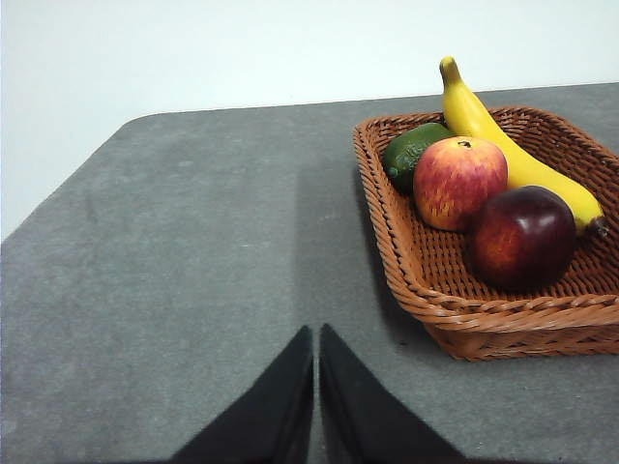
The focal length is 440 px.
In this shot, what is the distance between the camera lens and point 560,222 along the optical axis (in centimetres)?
26.1

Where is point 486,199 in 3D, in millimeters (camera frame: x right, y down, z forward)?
(123, -24, 319)

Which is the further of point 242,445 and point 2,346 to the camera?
point 2,346

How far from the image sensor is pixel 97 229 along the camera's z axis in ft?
1.332

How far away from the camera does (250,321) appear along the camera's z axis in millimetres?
296

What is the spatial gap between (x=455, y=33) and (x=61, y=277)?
61.0cm

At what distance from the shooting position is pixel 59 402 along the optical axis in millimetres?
249

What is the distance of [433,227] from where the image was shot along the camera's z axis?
0.355m

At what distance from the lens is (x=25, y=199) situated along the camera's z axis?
2.518 ft

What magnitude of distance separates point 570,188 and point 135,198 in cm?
39.5

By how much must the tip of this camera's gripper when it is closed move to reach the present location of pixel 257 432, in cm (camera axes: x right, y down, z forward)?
(-1.1, 0.3, -5.0)

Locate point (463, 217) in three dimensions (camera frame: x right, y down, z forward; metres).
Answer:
(0.111, -0.011, 0.331)

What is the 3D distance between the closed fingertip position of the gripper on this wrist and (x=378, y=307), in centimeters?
18.3

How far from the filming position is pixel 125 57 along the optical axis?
2.135 feet

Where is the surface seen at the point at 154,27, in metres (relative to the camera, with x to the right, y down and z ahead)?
(-0.232, -0.293, 0.630)

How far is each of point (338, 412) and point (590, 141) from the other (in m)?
0.370

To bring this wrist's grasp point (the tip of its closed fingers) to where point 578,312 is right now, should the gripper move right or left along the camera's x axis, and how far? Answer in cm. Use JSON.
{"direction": "right", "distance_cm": 12.0}

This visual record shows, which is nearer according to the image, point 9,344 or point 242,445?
point 242,445

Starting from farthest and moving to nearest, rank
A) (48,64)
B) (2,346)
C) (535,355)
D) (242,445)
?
(48,64) > (2,346) > (535,355) > (242,445)

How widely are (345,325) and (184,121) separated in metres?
0.495

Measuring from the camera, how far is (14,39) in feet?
2.056

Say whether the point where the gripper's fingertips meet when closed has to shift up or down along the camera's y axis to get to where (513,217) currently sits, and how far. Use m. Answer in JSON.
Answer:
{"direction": "up", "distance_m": 0.038}

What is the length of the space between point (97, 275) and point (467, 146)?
30.2cm

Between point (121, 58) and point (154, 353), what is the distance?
53.4cm

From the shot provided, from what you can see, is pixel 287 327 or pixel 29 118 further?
pixel 29 118

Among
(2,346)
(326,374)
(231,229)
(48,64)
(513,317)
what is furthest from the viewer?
(48,64)

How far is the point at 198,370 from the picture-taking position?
0.862ft
